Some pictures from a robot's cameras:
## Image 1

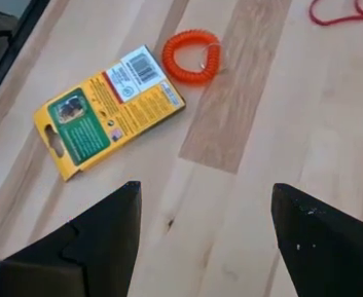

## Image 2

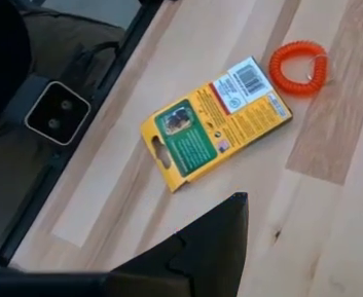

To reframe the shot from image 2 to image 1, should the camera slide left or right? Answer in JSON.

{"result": "right"}

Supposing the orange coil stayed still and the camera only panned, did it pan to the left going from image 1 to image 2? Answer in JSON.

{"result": "yes"}

